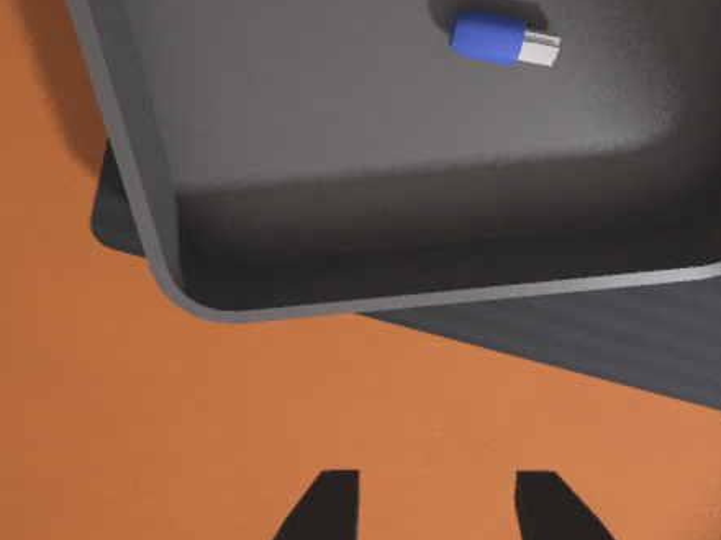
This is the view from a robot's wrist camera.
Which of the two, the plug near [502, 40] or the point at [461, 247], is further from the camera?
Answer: point at [461, 247]
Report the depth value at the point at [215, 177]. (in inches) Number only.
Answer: 12.7
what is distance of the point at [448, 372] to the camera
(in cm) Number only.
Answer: 39.6
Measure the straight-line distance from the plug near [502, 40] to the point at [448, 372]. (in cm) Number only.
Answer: 18.7
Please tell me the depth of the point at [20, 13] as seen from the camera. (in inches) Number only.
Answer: 11.3
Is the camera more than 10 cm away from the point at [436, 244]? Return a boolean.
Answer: True
